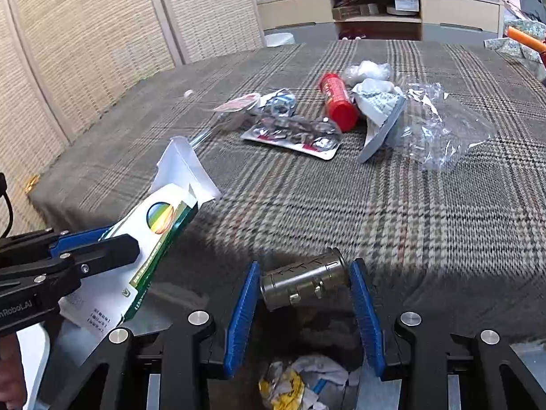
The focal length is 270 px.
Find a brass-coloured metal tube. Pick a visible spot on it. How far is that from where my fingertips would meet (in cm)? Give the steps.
Where the fingertips would meet: pixel (303, 275), depth ~ 12.9 cm
Brass-coloured metal tube: pixel (305, 279), depth ~ 11.9 cm
Forward = object depth - fingertip depth = 11.9 - 12.9 = -1.0 cm
Right of the fingertips ~ 0.1 cm
Down from the fingertips ~ -0.1 cm
Total distance = sqrt(forward**2 + right**2 + down**2) = sqrt((-1.0)**2 + 0.1**2 + (-0.1)**2) = 1.0 cm
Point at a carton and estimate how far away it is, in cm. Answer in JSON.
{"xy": [155, 237], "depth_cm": 14.7}
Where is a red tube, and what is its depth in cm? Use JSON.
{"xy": [338, 103], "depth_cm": 25.2}
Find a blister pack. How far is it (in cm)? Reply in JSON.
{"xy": [293, 134], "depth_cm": 26.7}
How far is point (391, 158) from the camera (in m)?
0.231
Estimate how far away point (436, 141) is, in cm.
21.4
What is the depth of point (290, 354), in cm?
43.2
